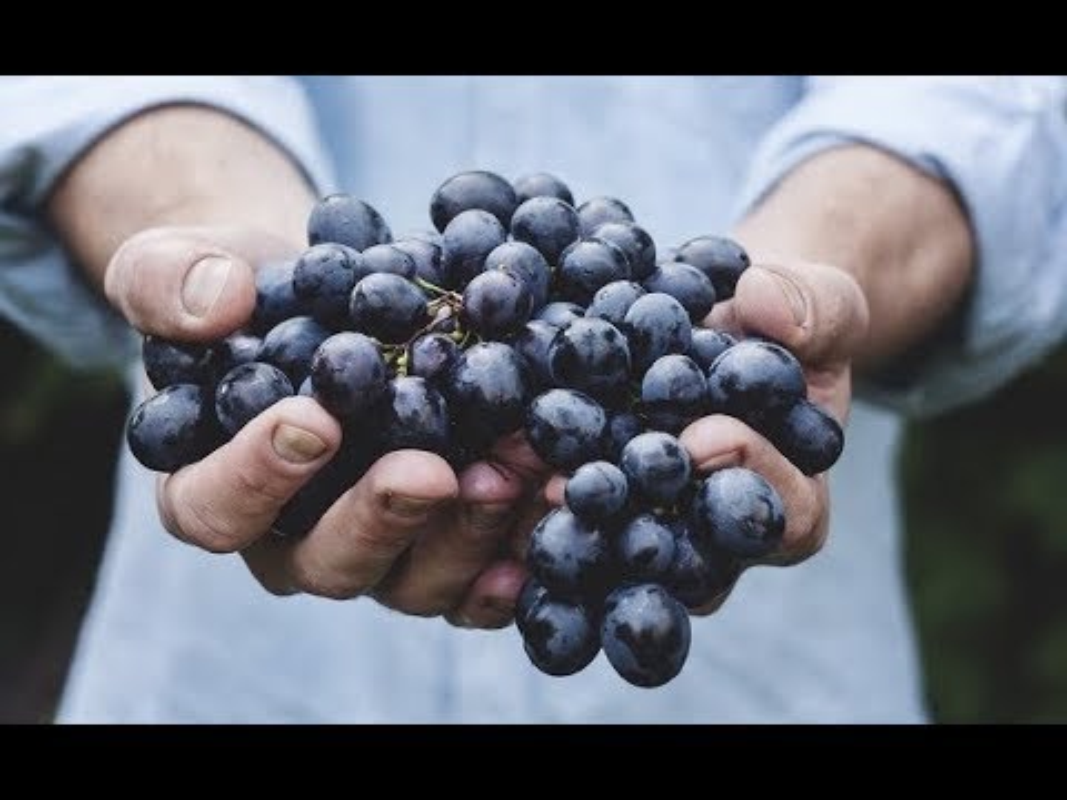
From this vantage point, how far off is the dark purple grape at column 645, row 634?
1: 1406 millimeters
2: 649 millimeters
2: 649 millimeters

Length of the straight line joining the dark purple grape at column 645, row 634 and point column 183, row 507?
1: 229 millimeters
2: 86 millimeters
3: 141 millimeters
3: 141 millimeters

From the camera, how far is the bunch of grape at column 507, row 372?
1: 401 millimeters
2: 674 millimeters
2: 674 millimeters

